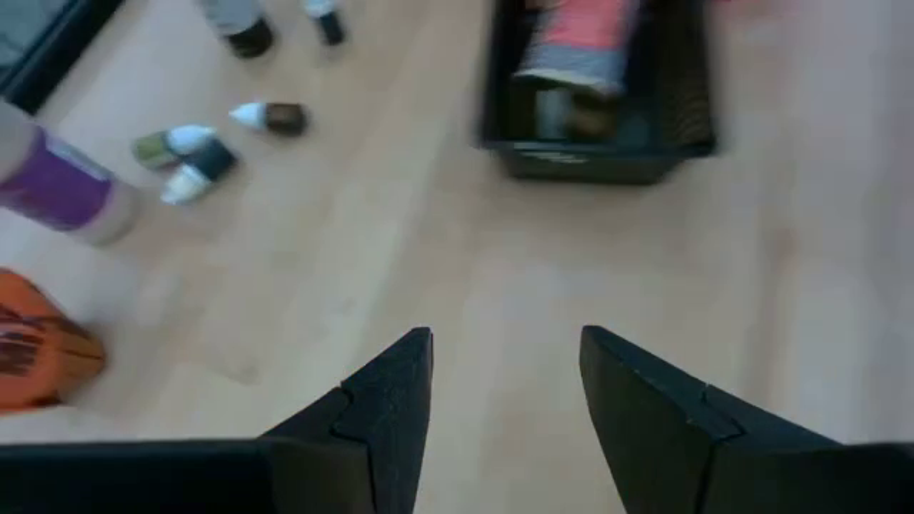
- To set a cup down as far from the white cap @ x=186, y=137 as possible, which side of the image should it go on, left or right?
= right
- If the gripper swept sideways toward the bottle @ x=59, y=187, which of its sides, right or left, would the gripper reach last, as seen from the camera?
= left
